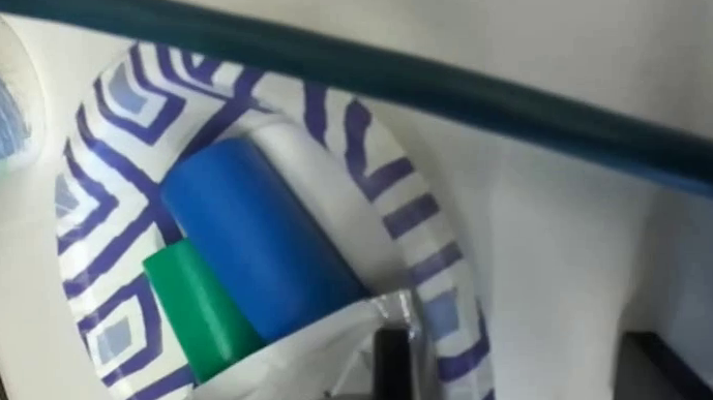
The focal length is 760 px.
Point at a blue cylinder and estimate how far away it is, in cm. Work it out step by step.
Position in the image: (266, 249)
Endpoints: (214, 272), (302, 207)
Size in the image = √((302 − 214)² + (272 − 207)²) = 109 px
Real size ≈ 2.9 cm
Distance = focal length × real size ÷ size in the image = 760 × 2.9 ÷ 109 = 20.2 cm
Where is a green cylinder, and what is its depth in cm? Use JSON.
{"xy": [219, 339], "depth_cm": 22.1}
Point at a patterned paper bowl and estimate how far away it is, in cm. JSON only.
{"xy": [174, 101], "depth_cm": 19.0}
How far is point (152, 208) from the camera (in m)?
0.233
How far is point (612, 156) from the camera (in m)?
0.118
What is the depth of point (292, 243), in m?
0.195
